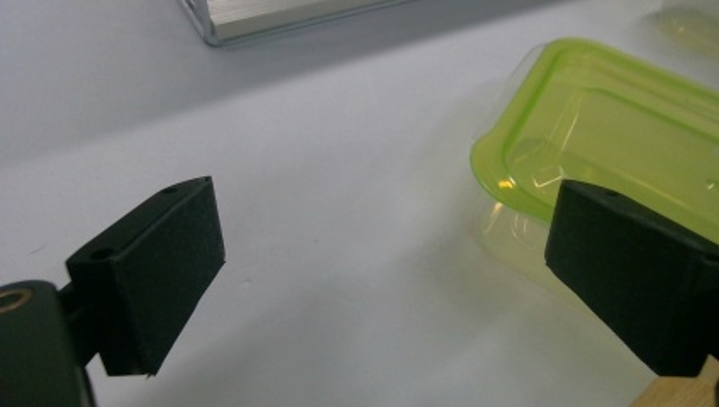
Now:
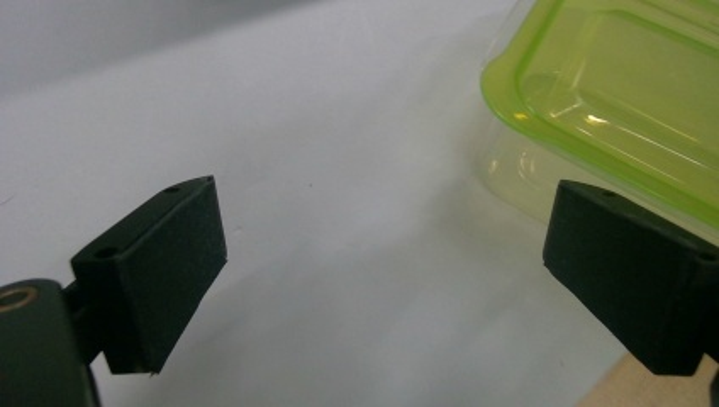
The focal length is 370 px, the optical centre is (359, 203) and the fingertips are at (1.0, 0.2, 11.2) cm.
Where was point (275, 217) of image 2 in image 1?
[280, 269]
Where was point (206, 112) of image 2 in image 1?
[222, 169]
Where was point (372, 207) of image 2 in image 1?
[371, 261]
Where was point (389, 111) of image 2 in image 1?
[390, 171]
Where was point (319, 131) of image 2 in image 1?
[325, 188]
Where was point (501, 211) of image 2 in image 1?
[494, 268]
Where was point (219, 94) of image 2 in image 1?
[236, 152]
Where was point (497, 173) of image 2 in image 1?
[491, 233]
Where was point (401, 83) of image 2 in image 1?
[402, 145]
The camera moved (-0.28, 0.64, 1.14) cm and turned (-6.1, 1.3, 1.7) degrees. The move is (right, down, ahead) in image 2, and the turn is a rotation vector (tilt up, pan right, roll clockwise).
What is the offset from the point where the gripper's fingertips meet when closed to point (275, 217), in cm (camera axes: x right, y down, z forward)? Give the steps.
Match in image 1: (280, 269)
Lens distortion: small
With the camera's turn undone = (280, 269) rotated by (6.1, -1.3, -1.7) degrees = (274, 232)
Parallax in y = 232 − 217 = 15 px
Pixels from centre = 232 − 203 = 29 px
Depth = (focal length × move down − pixels from centre × move ahead) ÷ parallax = (370 × 0.64 − 29 × 1.14) ÷ 15 = (236.8 − 33.06) ÷ 15 = 203.74 ÷ 15 = 13.6 cm
Right of the camera = (x − centre x) × depth ÷ focal length = (275 − 359) × 13.6 ÷ 370 = -3.1 cm
Down from the camera = (y − centre y) × depth ÷ focal length = (217 − 203) × 13.6 ÷ 370 = 0.5 cm
Offset = (right, down, depth) − fingertips = (-3.1, 0.5, 13.6) − (1.0, 0.2, 11.2) = (-4.1, 0.3, 2.4) cm
Between the fingers? no
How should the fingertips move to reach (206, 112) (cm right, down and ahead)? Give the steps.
Match in image 1: (222, 169)
Lens distortion: small
With the camera's turn undone = (222, 169) rotated by (6.1, -1.3, -1.7) degrees = (209, 133)
Parallax in y = 133 − 112 = 21 px
Pixels from centre = 133 − 203 = -70 px
Depth = (focal length × move down − pixels from centre × move ahead) ÷ parallax = (370 × 0.64 − (-70) × 1.14) ÷ 21 = (236.8 − (-79.8)) ÷ 21 = 316.6 ÷ 21 = 15.1 cm
Right of the camera = (x − centre x) × depth ÷ focal length = (206 − 359) × 15.1 ÷ 370 = -6.2 cm
Down from the camera = (y − centre y) × depth ÷ focal length = (112 − 203) × 15.1 ÷ 370 = -3.7 cm
Offset = (right, down, depth) − fingertips = (-6.2, -3.7, 15.1) − (1.0, 0.2, 11.2) = (-7.2, -3.9, 3.9) cm
Between the fingers? no
